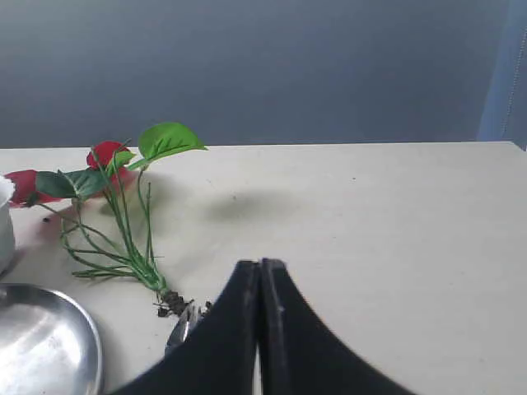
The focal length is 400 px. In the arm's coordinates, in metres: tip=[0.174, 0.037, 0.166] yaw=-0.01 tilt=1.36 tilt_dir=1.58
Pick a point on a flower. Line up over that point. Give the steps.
Flower: at (115, 198)
Where the gripper would land: below the image
Gap right in the image ≈ -0.184 m
Gap up in the image ≈ 0.317 m
Image right, in the arm's axes = (cos(yaw), sin(yaw)) = (cos(-0.01), sin(-0.01)) = (1.000, -0.010)
Image up, in the arm's axes = (-sin(yaw), cos(yaw)) = (0.010, 1.000)
Move = gap right × image right + gap up × image up = -0.184 × (1.000, -0.010) + 0.317 × (0.010, 1.000) = (-0.181, 0.319) m
New position = tip + move = (0.174, 0.037) + (-0.181, 0.319) = (-0.007, 0.356) m
Length of the move = √((-0.181)² + 0.319²) = 0.367 m
Lined up before the move (within 0.02 m)? 0.367 ≥ 0.02, so no
